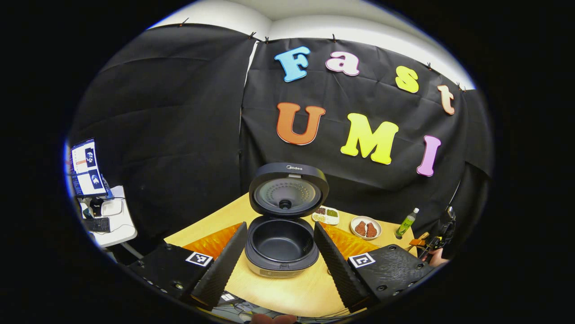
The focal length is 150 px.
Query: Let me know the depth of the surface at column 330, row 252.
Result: 0.090 meters.
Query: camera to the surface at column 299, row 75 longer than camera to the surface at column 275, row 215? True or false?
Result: True.
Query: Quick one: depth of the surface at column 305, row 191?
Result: 0.395 meters.
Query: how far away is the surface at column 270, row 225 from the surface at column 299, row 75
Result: 0.954 meters.
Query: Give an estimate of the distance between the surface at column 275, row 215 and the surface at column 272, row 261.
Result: 0.186 meters.
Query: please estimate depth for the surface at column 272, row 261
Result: 0.289 meters.
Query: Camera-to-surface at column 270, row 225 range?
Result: 0.442 meters.
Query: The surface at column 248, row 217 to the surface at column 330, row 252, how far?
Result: 0.591 meters.
